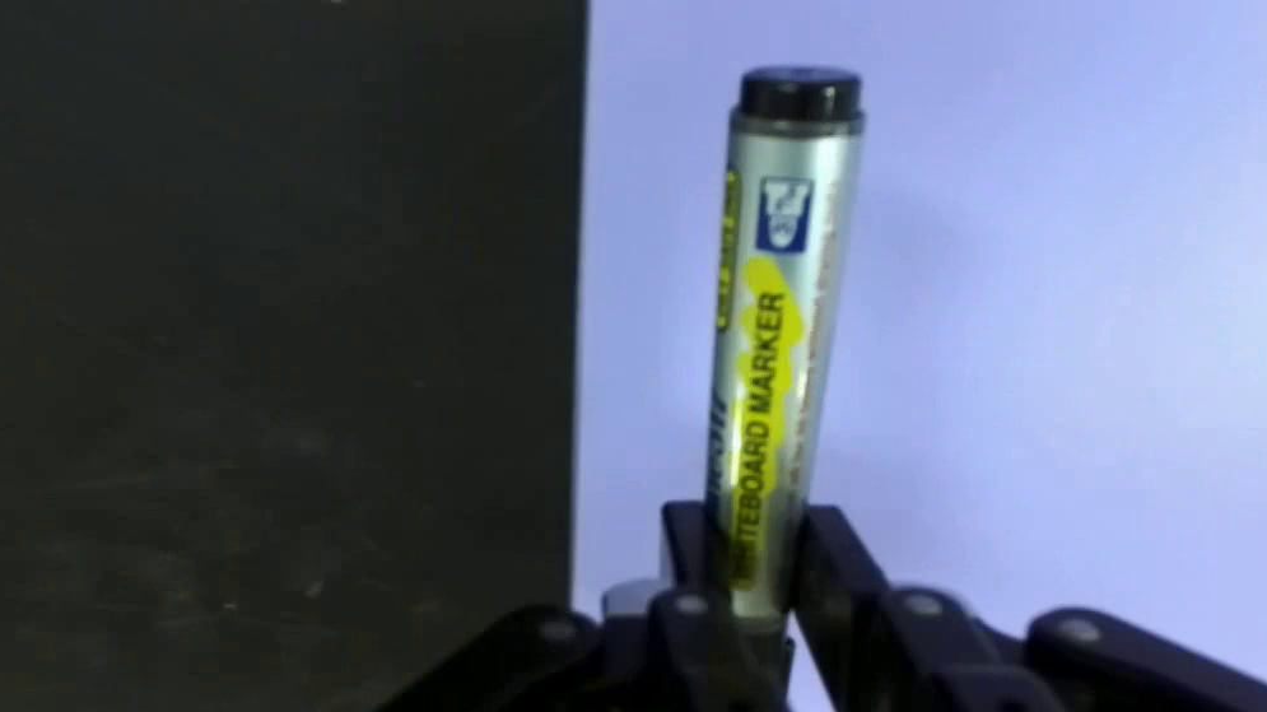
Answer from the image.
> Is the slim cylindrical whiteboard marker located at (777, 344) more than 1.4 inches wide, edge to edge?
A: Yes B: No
B: No
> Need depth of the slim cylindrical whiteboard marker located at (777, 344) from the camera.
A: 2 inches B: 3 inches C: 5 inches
C: 5 inches
